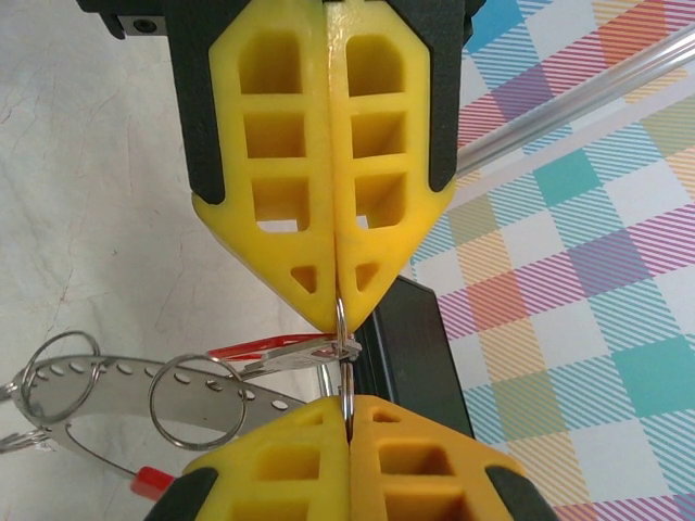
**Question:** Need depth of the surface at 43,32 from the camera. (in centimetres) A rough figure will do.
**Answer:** 34 centimetres

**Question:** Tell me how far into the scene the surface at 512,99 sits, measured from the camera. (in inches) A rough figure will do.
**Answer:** 30 inches

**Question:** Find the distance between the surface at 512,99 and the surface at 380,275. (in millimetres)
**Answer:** 793 millimetres

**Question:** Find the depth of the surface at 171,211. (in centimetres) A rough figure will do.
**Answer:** 38 centimetres

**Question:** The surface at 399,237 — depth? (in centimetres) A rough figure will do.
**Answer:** 8 centimetres

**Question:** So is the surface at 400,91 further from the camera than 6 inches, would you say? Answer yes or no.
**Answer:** No

